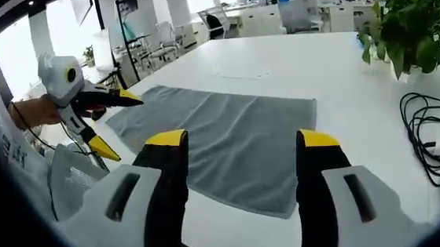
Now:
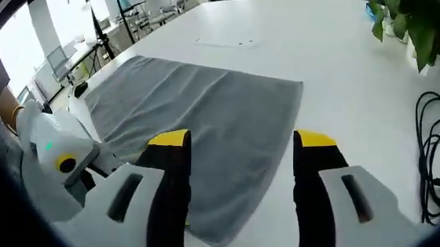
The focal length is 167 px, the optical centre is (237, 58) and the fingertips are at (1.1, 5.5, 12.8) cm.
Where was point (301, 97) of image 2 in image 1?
[316, 112]
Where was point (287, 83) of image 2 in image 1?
[304, 101]
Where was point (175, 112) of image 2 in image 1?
[216, 131]
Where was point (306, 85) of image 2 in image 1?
[318, 101]
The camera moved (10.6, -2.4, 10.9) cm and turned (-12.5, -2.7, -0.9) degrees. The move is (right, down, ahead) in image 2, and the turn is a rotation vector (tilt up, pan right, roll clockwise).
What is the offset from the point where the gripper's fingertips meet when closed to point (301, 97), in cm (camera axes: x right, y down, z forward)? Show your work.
Same point in image 1: (316, 112)
Lens distortion: too large to triangulate
Depth: about 29.6 cm
Right of the camera: about 12.2 cm
Down from the camera: about 7.4 cm
From the fingertips = (right, down, depth) - fingertips = (12.2, 7.4, 29.6) - (1.1, 5.5, 12.8) = (11.1, 1.9, 16.8) cm
If I closed now, would that point be between the fingertips? no
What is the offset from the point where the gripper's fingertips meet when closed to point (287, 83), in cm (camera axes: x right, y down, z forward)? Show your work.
Same point in image 1: (304, 101)
Lens distortion: too large to triangulate
Depth: about 33.5 cm
Right of the camera: about 10.4 cm
Down from the camera: about 5.2 cm
From the fingertips = (right, down, depth) - fingertips = (10.4, 5.2, 33.5) - (1.1, 5.5, 12.8) = (9.3, -0.3, 20.7) cm
If I closed now, would that point be between the fingertips? no
